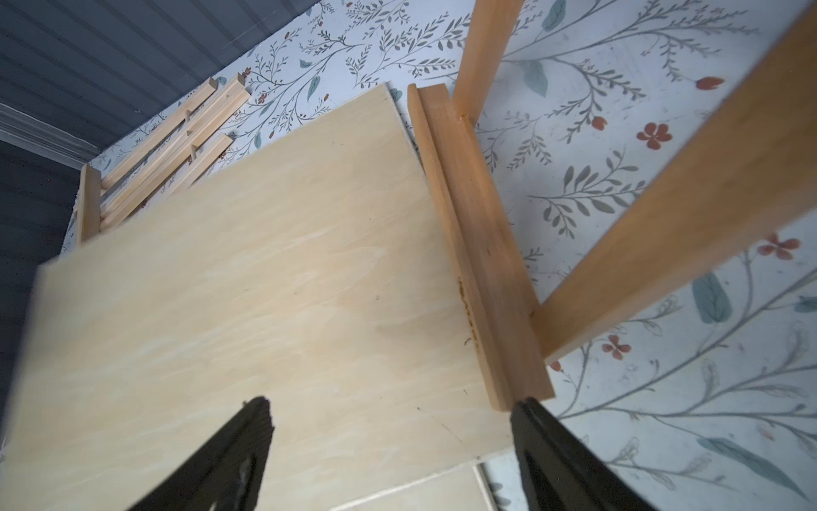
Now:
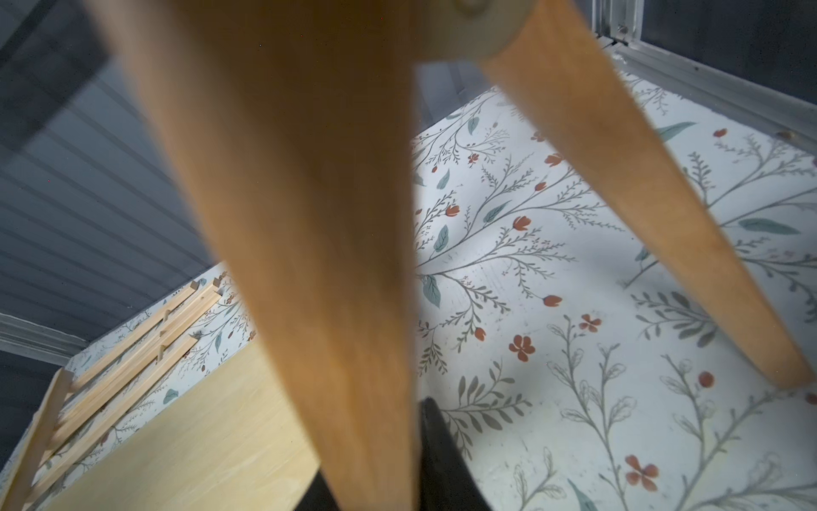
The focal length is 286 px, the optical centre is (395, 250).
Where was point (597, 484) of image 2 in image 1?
hidden
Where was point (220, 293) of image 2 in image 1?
[248, 91]
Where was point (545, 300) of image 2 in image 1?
[699, 83]
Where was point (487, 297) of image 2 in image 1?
[614, 82]
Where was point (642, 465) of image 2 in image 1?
[782, 240]
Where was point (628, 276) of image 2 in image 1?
out of view
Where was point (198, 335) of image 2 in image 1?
[232, 135]
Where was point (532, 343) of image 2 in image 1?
[670, 131]
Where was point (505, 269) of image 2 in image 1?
[647, 48]
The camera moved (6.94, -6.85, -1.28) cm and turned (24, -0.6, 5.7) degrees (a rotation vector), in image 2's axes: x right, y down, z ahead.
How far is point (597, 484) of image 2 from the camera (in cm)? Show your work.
In image 1: hidden, so can't triangulate
Estimated depth ≈ 15.0 cm
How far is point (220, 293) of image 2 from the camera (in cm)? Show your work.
In image 1: (248, 91)
Lens distortion: small, but non-square pixels can throw off triangulation
Estimated depth ≈ 45.1 cm
